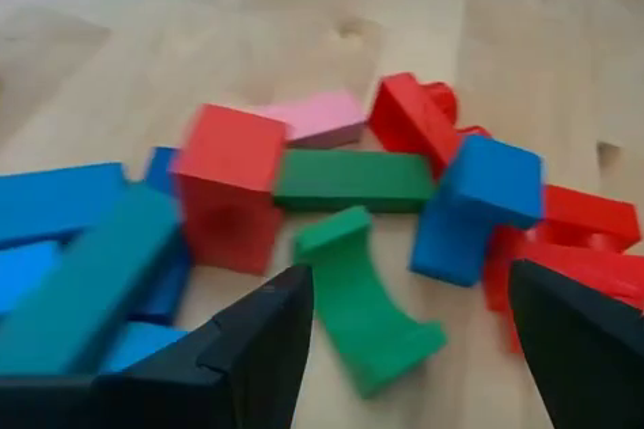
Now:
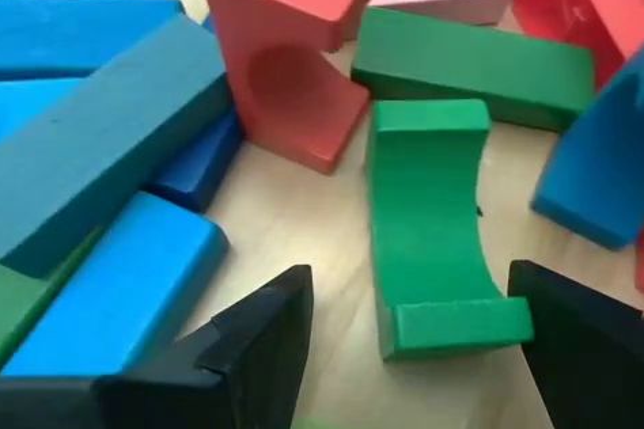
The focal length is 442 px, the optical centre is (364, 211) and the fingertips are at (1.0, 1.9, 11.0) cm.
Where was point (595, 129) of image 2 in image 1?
[438, 212]
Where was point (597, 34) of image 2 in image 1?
[427, 147]
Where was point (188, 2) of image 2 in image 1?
[124, 159]
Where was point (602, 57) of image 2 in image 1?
[434, 161]
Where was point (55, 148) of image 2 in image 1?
[62, 303]
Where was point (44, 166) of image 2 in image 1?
[57, 318]
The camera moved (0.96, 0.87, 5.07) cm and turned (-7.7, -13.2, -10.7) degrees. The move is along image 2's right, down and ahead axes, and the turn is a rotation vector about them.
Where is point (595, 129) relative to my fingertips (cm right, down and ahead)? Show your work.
Same point in image 1: (438, 212)
Lens distortion: small
Corrected for the turn = (438, 212) rotated by (7.7, 13.2, 10.7) degrees = (554, 175)
Disparity in y = 175 - 129 = 46 px
Pixels from centre = 175 - 211 = -36 px
Depth = (focal length * move down - pixels from centre * move ahead) / disparity = (442 * 0.87 - (-36) * 5.07) / 46 = (384.54 - (-182.52)) / 46 = 567.06 / 46 = 12.3 cm
Right of the camera = (x - centre x) * depth / focal length = (595 - 364) * 12.3 / 442 = 6.4 cm
Down from the camera = (y - centre y) * depth / focal length = (129 - 211) * 12.3 / 442 = -2.3 cm
Offset = (right, down, depth) - fingertips = (6.4, -2.3, 12.3) - (1.0, 1.9, 11.0) = (5.4, -4.2, 1.3) cm
Would the fingertips close on that exact spot? no
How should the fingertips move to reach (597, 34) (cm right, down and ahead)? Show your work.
Same point in image 1: (427, 147)
Lens distortion: small
Corrected for the turn = (427, 147) rotated by (7.7, 13.2, 10.7) degrees = (558, 103)
Disparity in y = 103 - 34 = 69 px
Pixels from centre = 103 - 211 = -108 px
Depth = (focal length * move down - pixels from centre * move ahead) / disparity = (442 * 0.87 - (-108) * 5.07) / 69 = (384.54 - (-547.56)) / 69 = 932.1 / 69 = 13.5 cm
Right of the camera = (x - centre x) * depth / focal length = (597 - 364) * 13.5 / 442 = 7.1 cm
Down from the camera = (y - centre y) * depth / focal length = (34 - 211) * 13.5 / 442 = -5.4 cm
Offset = (right, down, depth) - fingertips = (7.1, -5.4, 13.5) - (1.0, 1.9, 11.0) = (6.1, -7.3, 2.5) cm
Would the fingertips close on that exact spot? no
